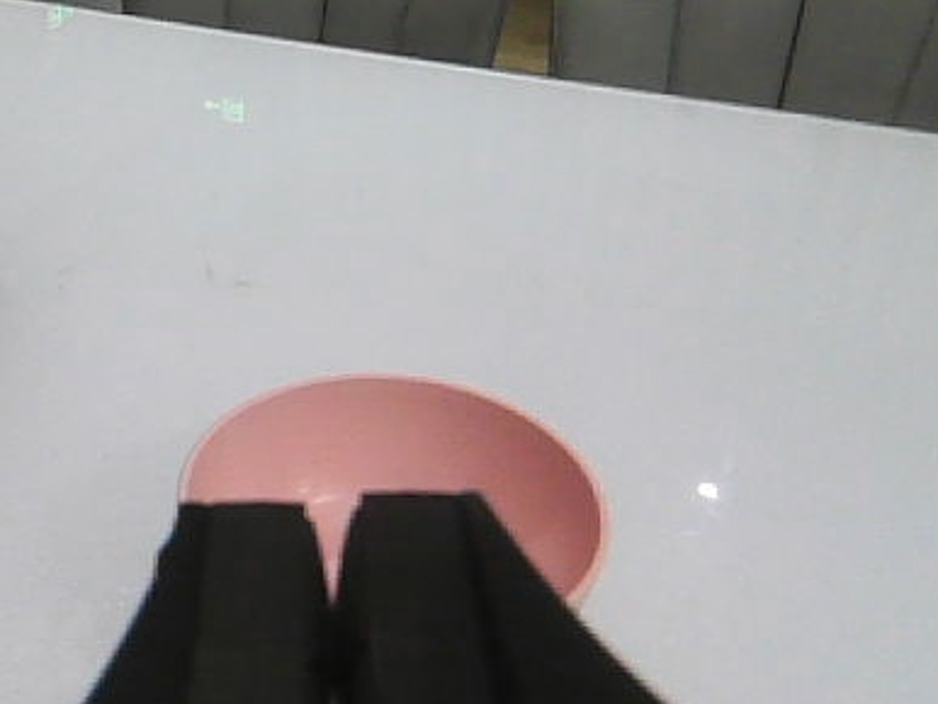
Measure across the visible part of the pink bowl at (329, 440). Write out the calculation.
Physical size ≈ 13.2 cm
Edges: (189, 464), (601, 498)
Apparent size = √((601 - 189)² + (498 - 464)²) = 413 px
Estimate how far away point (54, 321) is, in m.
0.572
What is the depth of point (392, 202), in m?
0.709
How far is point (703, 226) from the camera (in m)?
0.693
